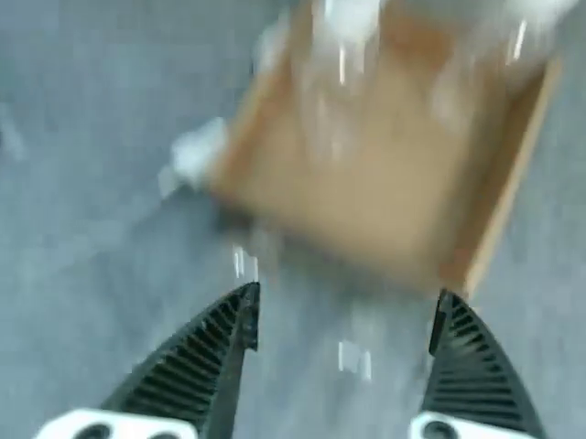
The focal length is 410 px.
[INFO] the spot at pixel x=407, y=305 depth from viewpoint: 9.5 inches
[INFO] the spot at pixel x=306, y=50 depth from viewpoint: 10.8 inches
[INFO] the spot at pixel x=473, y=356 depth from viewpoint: 3.8 inches
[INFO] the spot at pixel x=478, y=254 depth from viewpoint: 8.2 inches
